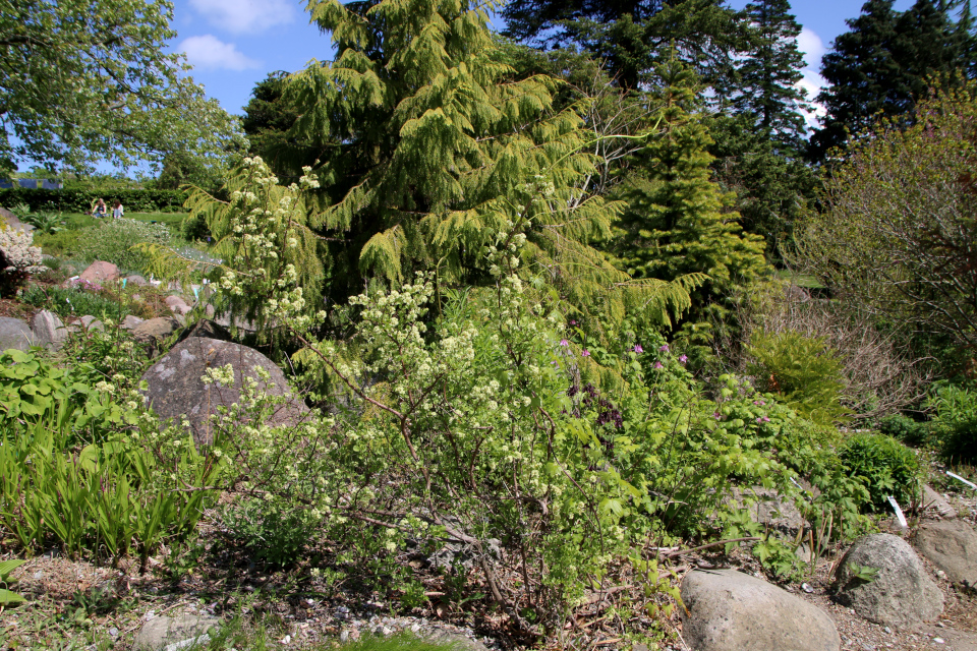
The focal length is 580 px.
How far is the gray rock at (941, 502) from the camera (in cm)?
468.0
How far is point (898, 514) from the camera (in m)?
4.410
